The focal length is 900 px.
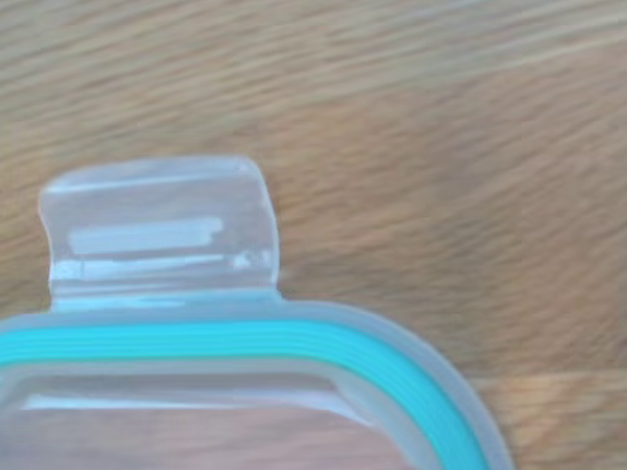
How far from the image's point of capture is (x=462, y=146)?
0.15 m

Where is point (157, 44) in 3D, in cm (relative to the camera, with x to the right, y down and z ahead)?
(-3.1, -3.7, 17.6)

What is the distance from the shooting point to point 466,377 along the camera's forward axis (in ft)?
0.51

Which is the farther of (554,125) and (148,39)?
(148,39)

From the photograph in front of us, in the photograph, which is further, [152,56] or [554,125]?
[152,56]

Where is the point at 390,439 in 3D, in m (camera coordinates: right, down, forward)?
(0.014, 0.036, 0.160)

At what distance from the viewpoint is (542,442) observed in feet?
0.49

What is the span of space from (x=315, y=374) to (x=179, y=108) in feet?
0.19

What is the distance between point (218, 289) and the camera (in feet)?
0.57

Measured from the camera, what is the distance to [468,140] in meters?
0.15

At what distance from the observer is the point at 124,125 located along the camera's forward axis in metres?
0.18

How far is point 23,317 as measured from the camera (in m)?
0.19

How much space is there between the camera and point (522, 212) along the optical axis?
150 mm

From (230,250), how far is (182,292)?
0.01 m

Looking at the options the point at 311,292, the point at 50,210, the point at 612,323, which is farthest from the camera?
the point at 50,210

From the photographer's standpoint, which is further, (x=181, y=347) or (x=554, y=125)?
(x=181, y=347)

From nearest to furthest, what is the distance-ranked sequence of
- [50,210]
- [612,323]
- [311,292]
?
[612,323]
[311,292]
[50,210]

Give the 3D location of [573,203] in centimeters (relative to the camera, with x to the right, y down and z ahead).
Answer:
(4.3, -0.5, 14.7)

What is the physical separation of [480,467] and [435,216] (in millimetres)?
43

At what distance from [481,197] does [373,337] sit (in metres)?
0.03

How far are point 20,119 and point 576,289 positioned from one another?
0.12 metres

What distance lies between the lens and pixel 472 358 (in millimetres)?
154
